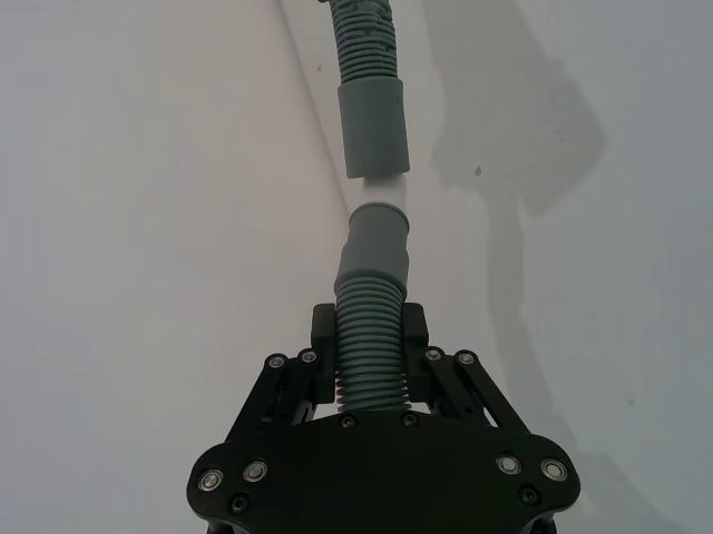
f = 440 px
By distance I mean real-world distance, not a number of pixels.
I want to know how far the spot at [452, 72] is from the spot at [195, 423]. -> approx. 31.5 cm
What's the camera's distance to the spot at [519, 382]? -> approx. 20.7 cm
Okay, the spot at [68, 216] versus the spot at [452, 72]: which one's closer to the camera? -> the spot at [452, 72]
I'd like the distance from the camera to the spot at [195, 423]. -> approx. 34.4 cm
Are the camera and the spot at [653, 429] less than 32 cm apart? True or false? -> true
